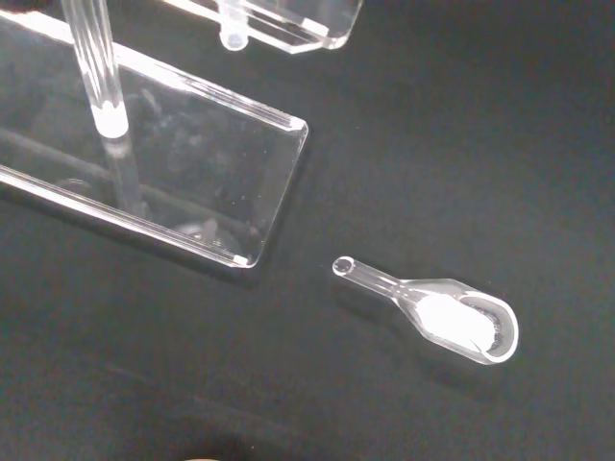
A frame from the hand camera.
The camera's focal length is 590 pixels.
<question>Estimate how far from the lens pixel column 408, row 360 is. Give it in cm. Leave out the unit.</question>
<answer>31.6</answer>
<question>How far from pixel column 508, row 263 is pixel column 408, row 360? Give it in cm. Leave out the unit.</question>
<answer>8.7</answer>
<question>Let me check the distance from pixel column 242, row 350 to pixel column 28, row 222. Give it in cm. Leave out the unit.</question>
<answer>12.6</answer>
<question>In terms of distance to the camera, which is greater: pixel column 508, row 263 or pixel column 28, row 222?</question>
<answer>pixel column 508, row 263</answer>
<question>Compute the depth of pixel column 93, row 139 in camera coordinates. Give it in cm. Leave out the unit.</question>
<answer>31.9</answer>
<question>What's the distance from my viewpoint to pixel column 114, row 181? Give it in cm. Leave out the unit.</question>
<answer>31.4</answer>
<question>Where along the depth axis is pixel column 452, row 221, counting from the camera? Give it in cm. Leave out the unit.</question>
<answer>34.8</answer>
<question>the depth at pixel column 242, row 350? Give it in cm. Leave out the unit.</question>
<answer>30.1</answer>
